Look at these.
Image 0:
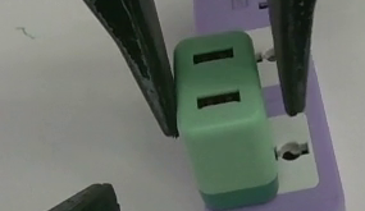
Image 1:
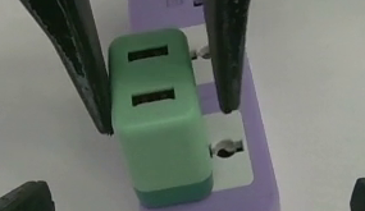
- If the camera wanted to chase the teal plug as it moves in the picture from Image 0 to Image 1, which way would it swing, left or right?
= left
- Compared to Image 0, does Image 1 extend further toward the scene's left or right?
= right
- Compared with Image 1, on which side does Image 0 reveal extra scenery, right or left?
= left
